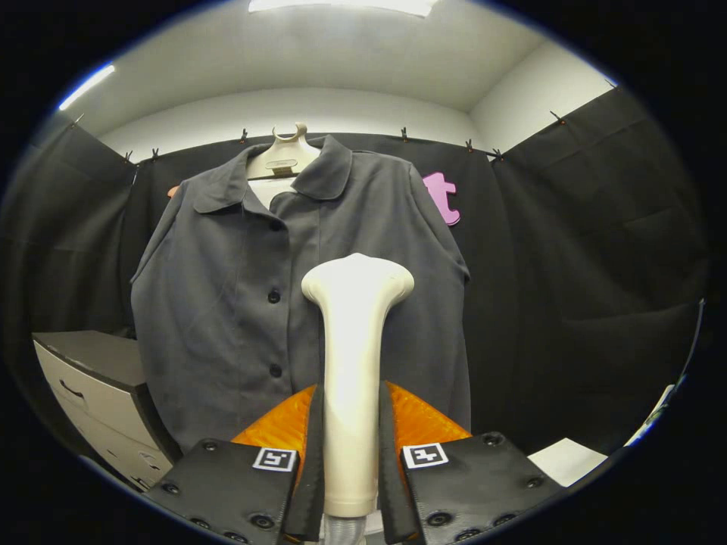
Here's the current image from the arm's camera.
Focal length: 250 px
Relative to the point at <220, 309>, how far back does the point at <548, 295> sit, in m?
Answer:
0.561m
Tell me the distance from the viewpoint to the point at <233, 216>. Report lengths in m.
Answer:
0.293m
What's nearer the camera in this picture, the point at <496, 294> or the point at <204, 224>?
Answer:
The point at <204, 224>
Tell me how far into the scene the point at <207, 318> sits, measured from the camera. Report lengths in m.
Answer:
0.259m
Give me the direct distance from the point at <496, 294> to the point at <204, 224>. Report lengths in m.
Answer:
1.037m
